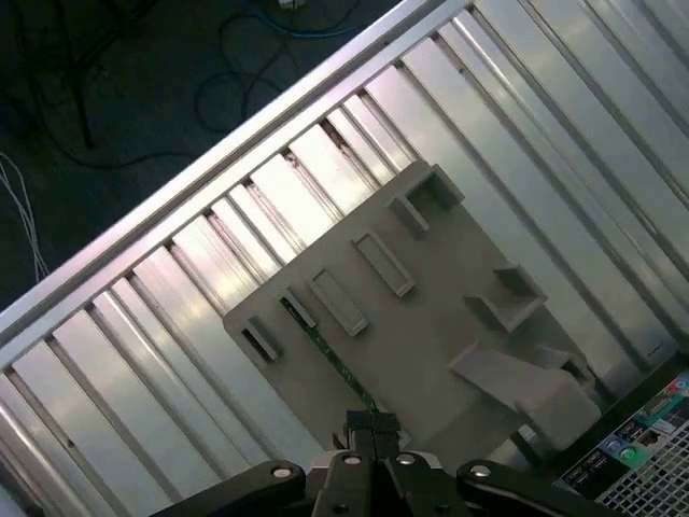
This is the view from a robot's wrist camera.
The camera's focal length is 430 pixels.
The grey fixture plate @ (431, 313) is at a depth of 33.5cm.
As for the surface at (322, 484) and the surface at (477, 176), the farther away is the surface at (477, 176).
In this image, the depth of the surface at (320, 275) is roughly 32.6cm.
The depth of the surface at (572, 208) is 35.1cm.
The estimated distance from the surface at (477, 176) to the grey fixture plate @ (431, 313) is 11.9cm.
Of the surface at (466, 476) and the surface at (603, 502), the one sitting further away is the surface at (603, 502).
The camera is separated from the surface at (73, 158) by 114.9cm.
